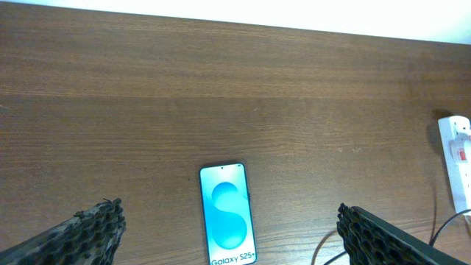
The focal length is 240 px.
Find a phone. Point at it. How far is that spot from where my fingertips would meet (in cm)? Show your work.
Where the fingertips would meet: at (233, 217), depth ≈ 9.5 cm
Phone: at (223, 179), depth ≈ 38.3 cm
Forward = object depth − fingertip depth = 38.3 − 9.5 = 28.8 cm
Right of the fingertips ≈ -1.9 cm
Down from the fingertips ≈ 4.2 cm
Straight-line distance = √(forward² + right² + down²) = √(28.8² + (-1.9)² + 4.2²) = 29.2 cm
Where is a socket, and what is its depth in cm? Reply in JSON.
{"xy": [453, 125], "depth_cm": 50.6}
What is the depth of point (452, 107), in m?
0.552
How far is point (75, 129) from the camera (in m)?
0.354
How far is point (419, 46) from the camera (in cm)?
56.1
